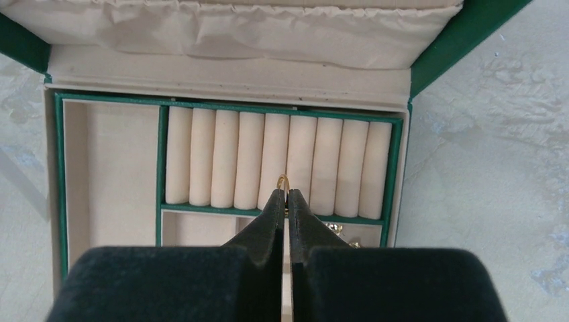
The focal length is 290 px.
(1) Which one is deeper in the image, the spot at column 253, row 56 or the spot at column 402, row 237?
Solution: the spot at column 402, row 237
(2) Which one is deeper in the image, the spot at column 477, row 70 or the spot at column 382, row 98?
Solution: the spot at column 477, row 70
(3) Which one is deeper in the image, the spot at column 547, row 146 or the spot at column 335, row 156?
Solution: the spot at column 547, row 146
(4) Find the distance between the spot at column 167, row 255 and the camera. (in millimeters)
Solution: roughly 33 millimetres
